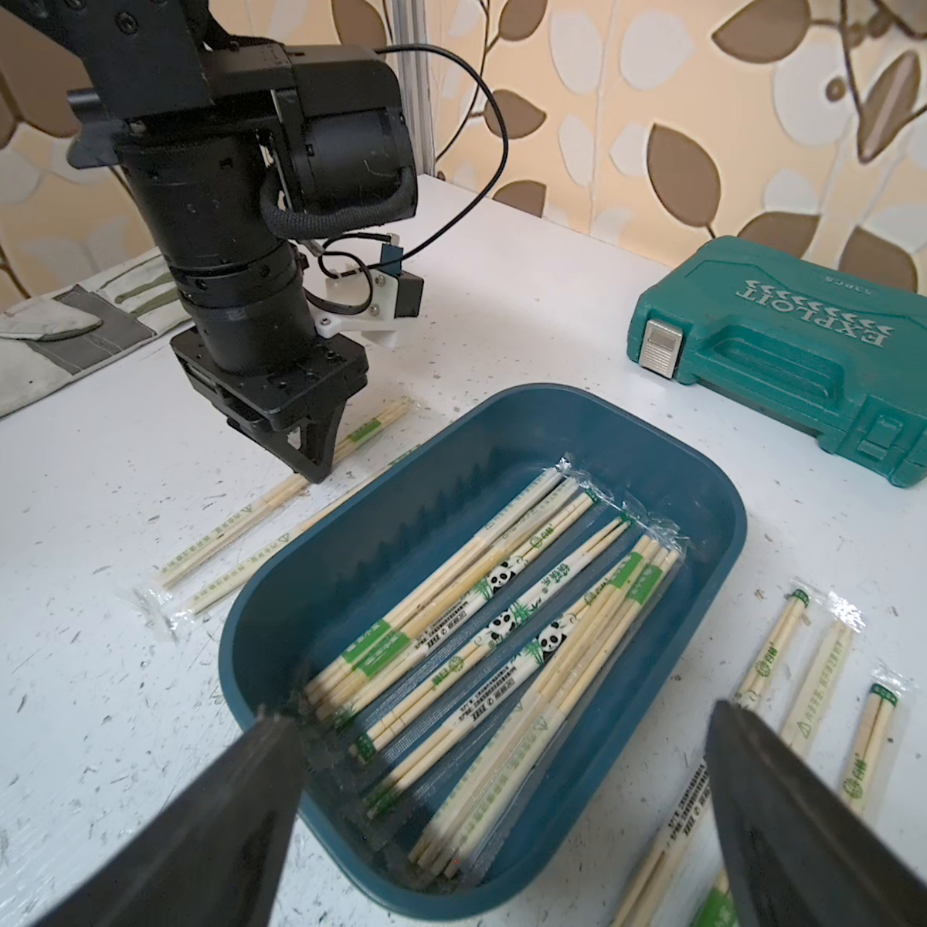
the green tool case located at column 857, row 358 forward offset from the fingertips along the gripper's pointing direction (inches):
12.7
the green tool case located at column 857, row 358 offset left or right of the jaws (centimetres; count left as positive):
-27.2
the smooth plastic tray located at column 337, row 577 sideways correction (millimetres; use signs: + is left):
85
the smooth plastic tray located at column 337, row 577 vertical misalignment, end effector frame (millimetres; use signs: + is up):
-90
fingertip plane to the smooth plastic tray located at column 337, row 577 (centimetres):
15.8
